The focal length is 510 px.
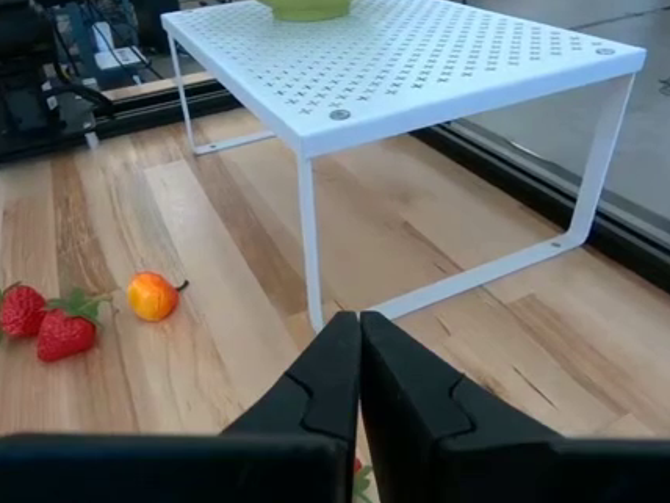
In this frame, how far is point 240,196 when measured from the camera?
0.455m

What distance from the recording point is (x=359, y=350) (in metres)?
0.085

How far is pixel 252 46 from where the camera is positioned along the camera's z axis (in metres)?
0.347

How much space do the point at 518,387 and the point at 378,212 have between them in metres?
0.193

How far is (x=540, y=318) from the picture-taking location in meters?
0.322

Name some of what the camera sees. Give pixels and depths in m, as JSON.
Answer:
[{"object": "table", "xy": [122, 370], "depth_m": 0.298}]

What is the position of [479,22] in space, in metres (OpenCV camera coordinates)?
(0.104, -0.164, 0.364)

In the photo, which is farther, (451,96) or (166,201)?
(166,201)

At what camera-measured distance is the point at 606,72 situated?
29.2cm

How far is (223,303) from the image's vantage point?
0.342m

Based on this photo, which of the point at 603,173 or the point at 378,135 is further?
the point at 603,173

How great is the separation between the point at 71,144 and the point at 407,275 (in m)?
0.423

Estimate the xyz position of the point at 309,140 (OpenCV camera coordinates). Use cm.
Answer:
(-1.2, -5.0, 22.7)

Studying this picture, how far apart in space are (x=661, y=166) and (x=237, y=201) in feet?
7.969

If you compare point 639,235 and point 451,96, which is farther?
point 639,235

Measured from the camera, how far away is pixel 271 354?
30.5cm

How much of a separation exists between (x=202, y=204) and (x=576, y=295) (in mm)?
305

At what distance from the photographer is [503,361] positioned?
0.295m
